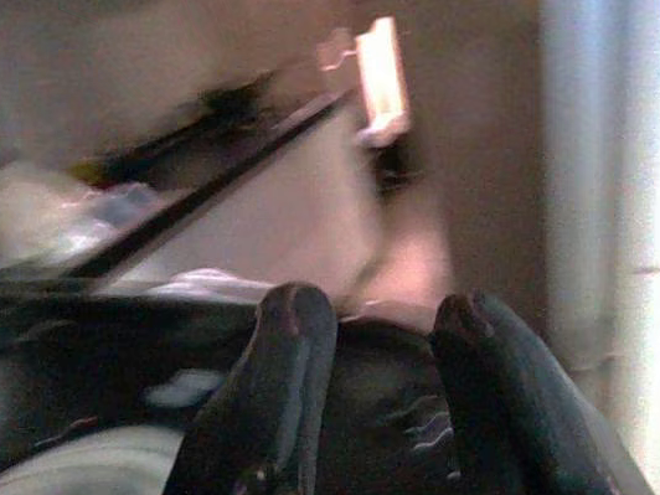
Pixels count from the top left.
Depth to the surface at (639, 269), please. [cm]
Approximately 33.2 cm.

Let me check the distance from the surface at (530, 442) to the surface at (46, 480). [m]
Around 0.485 m, point to point.

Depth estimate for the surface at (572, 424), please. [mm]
It's 62 mm away.

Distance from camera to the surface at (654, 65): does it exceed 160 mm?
yes

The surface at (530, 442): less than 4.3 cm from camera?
no

